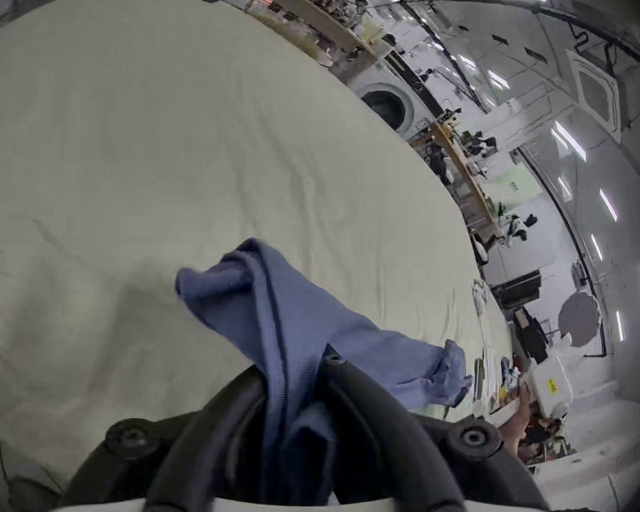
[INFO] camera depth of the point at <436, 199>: 934mm
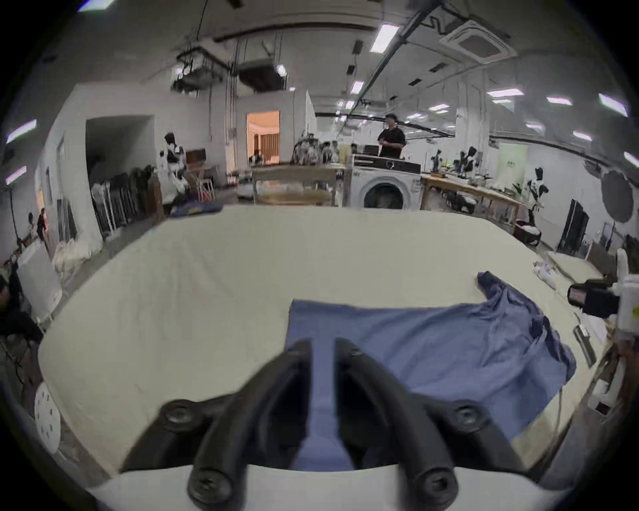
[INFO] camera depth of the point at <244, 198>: 3659mm
